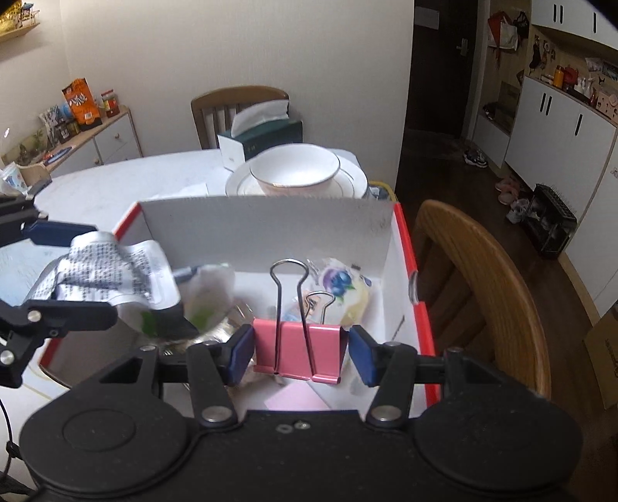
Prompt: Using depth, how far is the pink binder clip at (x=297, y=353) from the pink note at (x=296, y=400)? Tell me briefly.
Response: I get 11.2 centimetres.

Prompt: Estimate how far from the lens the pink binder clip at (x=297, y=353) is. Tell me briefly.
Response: 14.2 centimetres or so.

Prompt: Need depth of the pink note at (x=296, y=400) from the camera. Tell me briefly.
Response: Depth: 22.8 centimetres.

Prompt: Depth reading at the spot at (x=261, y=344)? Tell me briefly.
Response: Roughly 14.7 centimetres.

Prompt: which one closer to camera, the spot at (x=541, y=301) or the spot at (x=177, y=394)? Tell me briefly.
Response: The spot at (x=177, y=394) is closer.

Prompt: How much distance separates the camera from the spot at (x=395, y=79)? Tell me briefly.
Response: 98.0 centimetres or so.

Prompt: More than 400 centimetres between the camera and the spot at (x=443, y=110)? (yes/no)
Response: No.

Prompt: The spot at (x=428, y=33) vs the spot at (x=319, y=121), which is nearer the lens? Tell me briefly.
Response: Closer: the spot at (x=319, y=121)

